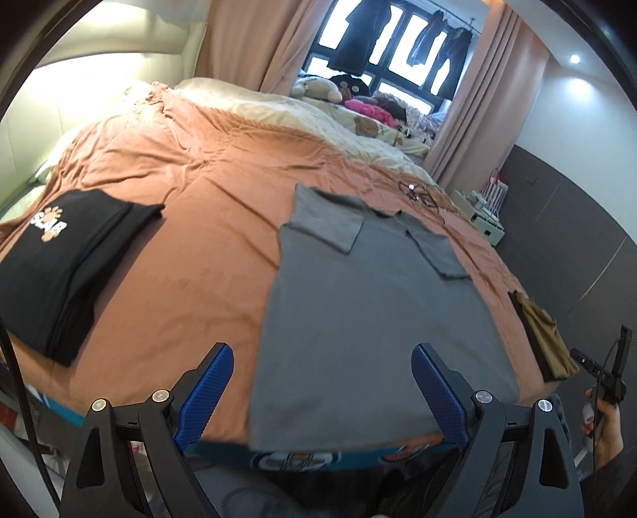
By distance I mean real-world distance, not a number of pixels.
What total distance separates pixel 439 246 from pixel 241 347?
2.107 feet

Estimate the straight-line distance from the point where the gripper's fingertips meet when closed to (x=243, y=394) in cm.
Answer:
17.5

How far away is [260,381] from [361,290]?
9.44 inches

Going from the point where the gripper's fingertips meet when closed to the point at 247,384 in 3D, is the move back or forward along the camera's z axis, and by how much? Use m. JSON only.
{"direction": "forward", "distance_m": 0.125}

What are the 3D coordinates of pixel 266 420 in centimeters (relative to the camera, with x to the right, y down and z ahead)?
(-5.6, 15.4, 22.5)

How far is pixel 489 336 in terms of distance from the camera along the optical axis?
0.450m

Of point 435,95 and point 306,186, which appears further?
point 435,95

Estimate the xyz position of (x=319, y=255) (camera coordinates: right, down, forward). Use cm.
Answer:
(0.1, -3.9, 45.6)

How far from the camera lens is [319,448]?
0.732ft

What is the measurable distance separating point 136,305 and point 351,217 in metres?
0.521

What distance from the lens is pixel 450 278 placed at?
0.576 meters

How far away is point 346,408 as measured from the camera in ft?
0.874

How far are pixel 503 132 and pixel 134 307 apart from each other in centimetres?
235.8

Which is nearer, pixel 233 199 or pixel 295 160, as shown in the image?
pixel 233 199

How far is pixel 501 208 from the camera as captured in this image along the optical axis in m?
1.606

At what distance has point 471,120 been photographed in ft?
4.151

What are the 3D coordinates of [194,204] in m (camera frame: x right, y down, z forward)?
(-0.267, -0.154, 0.460)

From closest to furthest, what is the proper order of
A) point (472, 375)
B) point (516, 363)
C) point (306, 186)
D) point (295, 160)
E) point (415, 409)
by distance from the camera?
point (415, 409) → point (472, 375) → point (516, 363) → point (306, 186) → point (295, 160)

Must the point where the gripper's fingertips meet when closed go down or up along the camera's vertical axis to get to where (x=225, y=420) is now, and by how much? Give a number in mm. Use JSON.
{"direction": "down", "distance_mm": 121}

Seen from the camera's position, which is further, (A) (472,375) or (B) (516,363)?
(B) (516,363)

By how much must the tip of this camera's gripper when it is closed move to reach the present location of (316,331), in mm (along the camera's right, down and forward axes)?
(-3, 42, 203)

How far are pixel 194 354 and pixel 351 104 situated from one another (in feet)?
6.188

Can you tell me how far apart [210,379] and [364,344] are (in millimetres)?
288

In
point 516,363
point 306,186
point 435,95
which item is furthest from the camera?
point 435,95

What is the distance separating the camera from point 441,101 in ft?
5.937

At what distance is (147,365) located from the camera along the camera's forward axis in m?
0.218

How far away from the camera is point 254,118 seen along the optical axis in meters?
0.852
